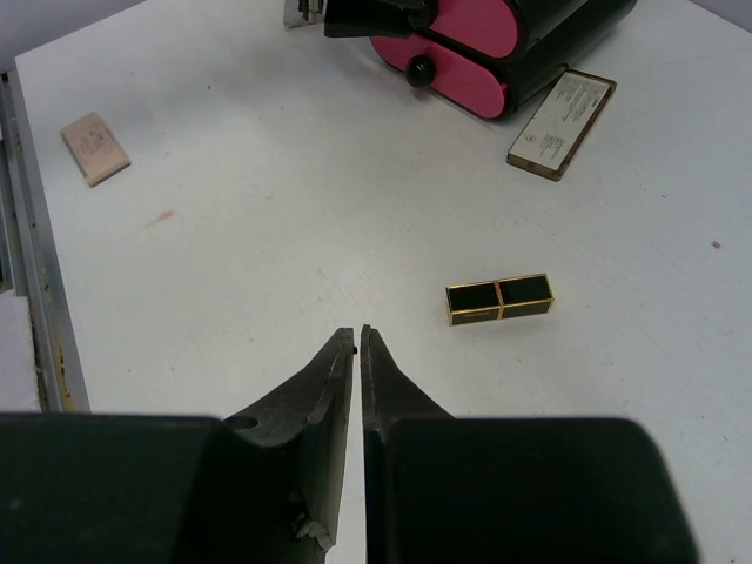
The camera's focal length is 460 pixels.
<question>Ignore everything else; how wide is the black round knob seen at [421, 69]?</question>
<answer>It measures about 0.028 metres.</answer>
